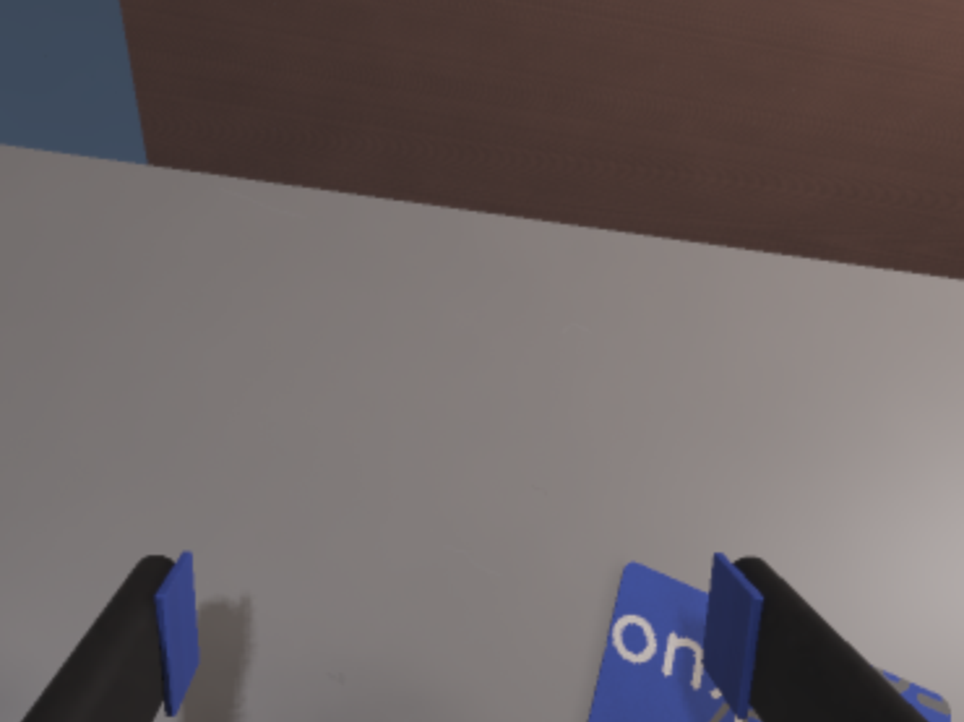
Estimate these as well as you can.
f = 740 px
Query: Specify the displacement of the fingertips to pixel column 220, row 248, resolved along the gripper's left-right, up-down and forward-back axes.
1: left 6.5 cm; up 6.3 cm; forward 10.0 cm
2: right 6.5 cm; down 6.3 cm; forward 10.0 cm
3: right 6.5 cm; up 6.3 cm; forward 10.0 cm
4: left 6.5 cm; down 6.3 cm; forward 10.0 cm
Result: 1: left 6.5 cm; up 6.3 cm; forward 10.0 cm
